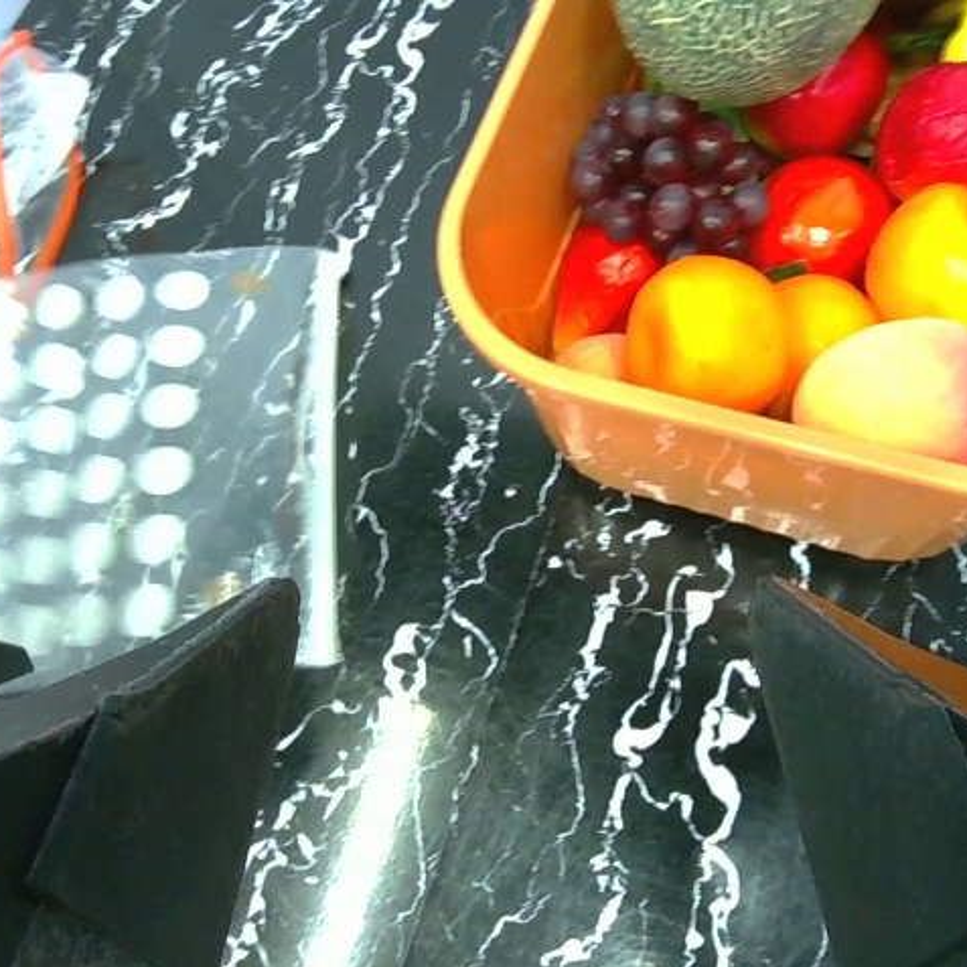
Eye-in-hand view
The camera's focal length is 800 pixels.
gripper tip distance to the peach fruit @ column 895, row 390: 19.6cm
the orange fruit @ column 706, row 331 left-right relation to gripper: Right
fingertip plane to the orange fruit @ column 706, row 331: 17.0cm
